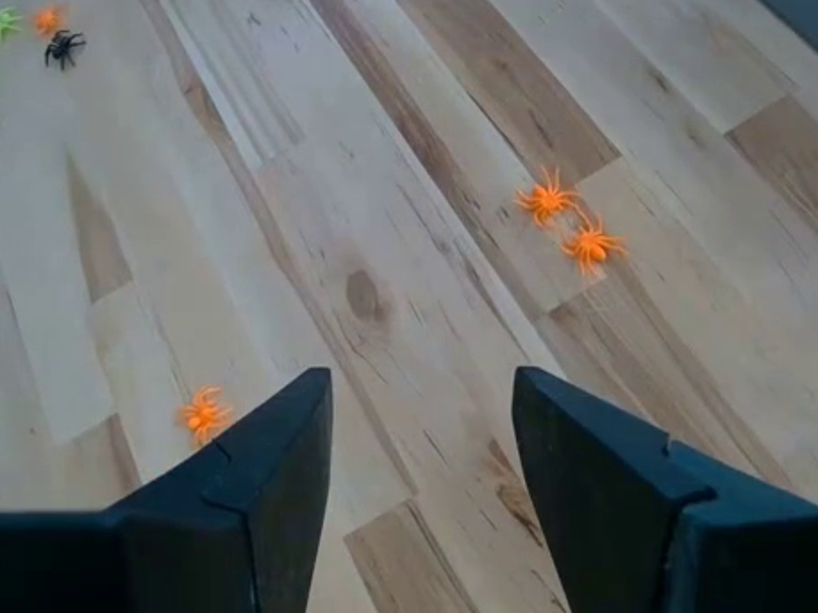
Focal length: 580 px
sideways offset the orange spider trinket @ x=590, y=245 vs gripper
[A] left by 10 centimetres
[B] right by 10 centimetres
[B] right by 10 centimetres
Compute the distance along the gripper's forward axis from the finger tips to the orange spider trinket @ x=590, y=245.
[A] 4 centimetres
[B] 18 centimetres
[C] 40 centimetres
[D] 9 centimetres
[B] 18 centimetres
